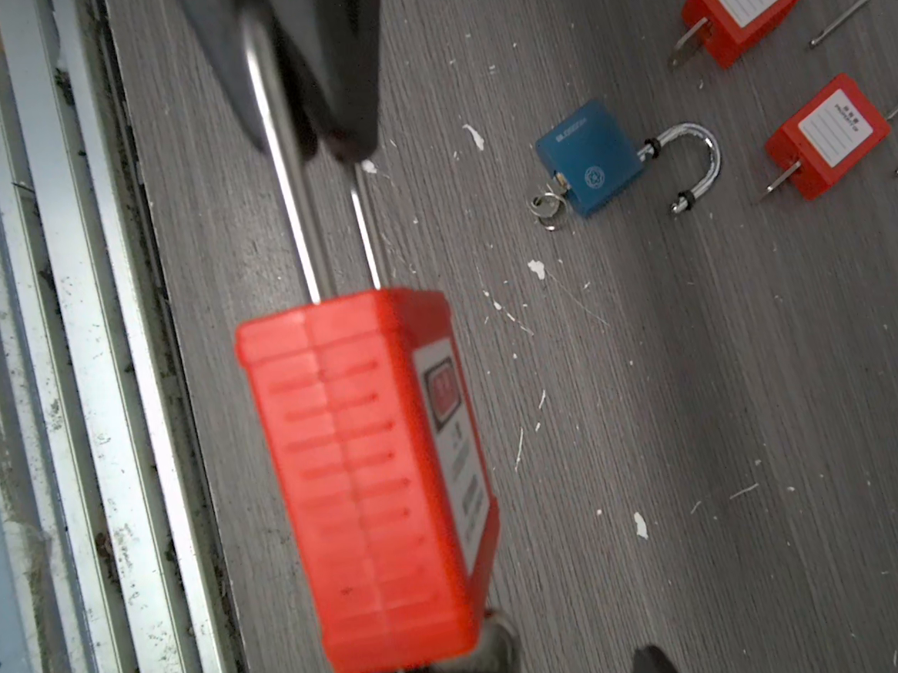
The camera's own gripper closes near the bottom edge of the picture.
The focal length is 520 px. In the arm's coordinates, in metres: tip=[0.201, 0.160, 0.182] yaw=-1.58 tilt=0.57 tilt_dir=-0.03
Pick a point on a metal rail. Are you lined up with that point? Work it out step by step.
Metal rail: pixel (79, 309)
Going straight down, the gripper lands at: (509, 516)
Offset right in the image ≈ -0.223 m
Offset up in the image ≈ 0.100 m
Image right, in the arm's axes = (cos(yaw), sin(yaw)) = (cos(-1.58), sin(-1.58)) = (-0.009, -1.000)
Image up, in the arm's axes = (-sin(yaw), cos(yaw)) = (1.000, -0.009)
Move = offset right × image right + offset up × image up = -0.223 × (-0.009, -1.000) + 0.100 × (1.000, -0.009) = (0.102, 0.222) m
Target = tip + move = (0.201, 0.160) + (0.102, 0.222) = (0.303, 0.382) m
Length of the move = √(0.102² + 0.222²) = 0.244 m
Lined up (within 0.02 m)? 0.244 ≥ 0.02, so no
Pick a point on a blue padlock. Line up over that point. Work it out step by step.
Blue padlock: pixel (591, 157)
Going straight down, the gripper lands at: (509, 516)
Offset right in the image ≈ 0.041 m
Offset up in the image ≈ 0.171 m
Image right, in the arm's axes = (cos(yaw), sin(yaw)) = (cos(-1.58), sin(-1.58)) = (-0.009, -1.000)
Image up, in the arm's axes = (-sin(yaw), cos(yaw)) = (1.000, -0.009)
Move = offset right × image right + offset up × image up = 0.041 × (-0.009, -1.000) + 0.171 × (1.000, -0.009) = (0.171, -0.043) m
Target = tip + move = (0.201, 0.160) + (0.171, -0.043) = (0.372, 0.117) m
Length of the move = √(0.171² + (-0.043)²) = 0.176 m
Lined up already (within 0.02 m)? 0.176 ≥ 0.02, so no
